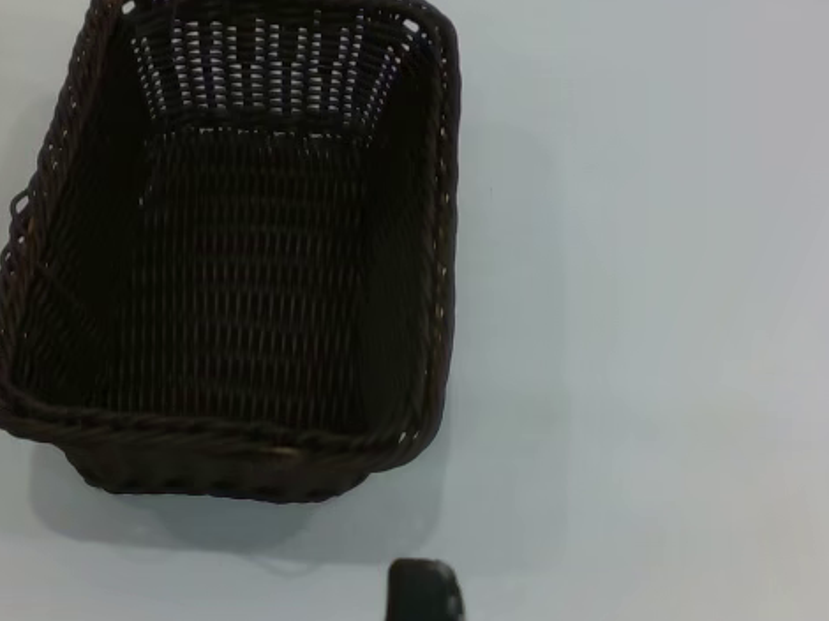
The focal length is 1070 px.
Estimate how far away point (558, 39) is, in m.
0.710
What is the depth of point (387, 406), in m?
0.476
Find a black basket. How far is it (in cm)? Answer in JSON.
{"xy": [246, 246], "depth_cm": 60.3}
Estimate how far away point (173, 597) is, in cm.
49.3
